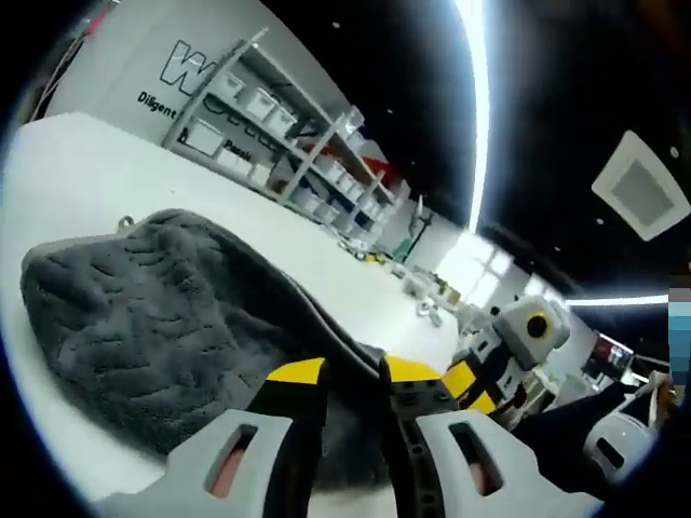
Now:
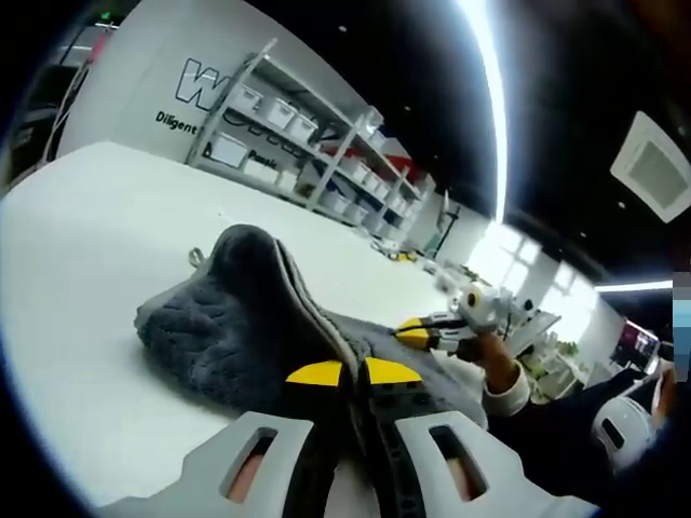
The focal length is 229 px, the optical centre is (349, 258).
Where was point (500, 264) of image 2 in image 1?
[470, 274]
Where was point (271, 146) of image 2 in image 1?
[248, 137]
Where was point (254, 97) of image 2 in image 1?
[237, 85]
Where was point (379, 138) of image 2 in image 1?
[358, 139]
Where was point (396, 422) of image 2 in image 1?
on the gripper
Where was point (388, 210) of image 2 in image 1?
[359, 213]
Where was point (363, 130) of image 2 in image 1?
[342, 129]
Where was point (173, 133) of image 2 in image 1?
[152, 115]
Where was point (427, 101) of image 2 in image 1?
[410, 106]
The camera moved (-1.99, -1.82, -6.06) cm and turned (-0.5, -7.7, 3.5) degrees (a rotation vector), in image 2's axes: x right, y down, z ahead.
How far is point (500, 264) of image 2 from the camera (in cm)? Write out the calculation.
Same point in image 1: (470, 274)
Lens distortion: too large to triangulate
Estimated depth ≈ 477.9 cm
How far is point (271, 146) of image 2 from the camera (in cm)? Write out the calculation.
Same point in image 1: (248, 137)
Lens distortion: too large to triangulate
Estimated depth ≈ 265.9 cm
